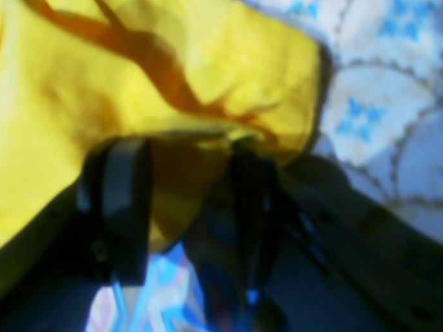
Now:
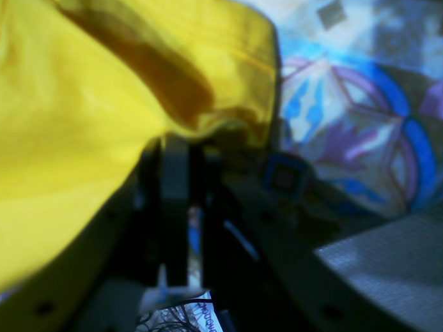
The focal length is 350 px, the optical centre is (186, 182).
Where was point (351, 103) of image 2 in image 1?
moved
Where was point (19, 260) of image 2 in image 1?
out of view
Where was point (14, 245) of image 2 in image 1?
out of view
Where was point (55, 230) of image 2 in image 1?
out of view
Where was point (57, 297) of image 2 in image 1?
on the gripper
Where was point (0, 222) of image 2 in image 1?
out of view
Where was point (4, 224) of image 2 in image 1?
out of view
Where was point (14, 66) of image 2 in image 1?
out of view
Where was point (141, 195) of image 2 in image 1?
on the gripper
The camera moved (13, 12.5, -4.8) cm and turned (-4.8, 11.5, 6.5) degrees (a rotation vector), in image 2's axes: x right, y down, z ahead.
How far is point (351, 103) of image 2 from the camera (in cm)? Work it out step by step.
In image 1: it moved, so can't triangulate
Depth by eye: about 11.3 cm
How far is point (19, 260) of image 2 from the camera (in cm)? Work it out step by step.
In image 1: out of view, so can't triangulate
Depth by eye: about 15.0 cm
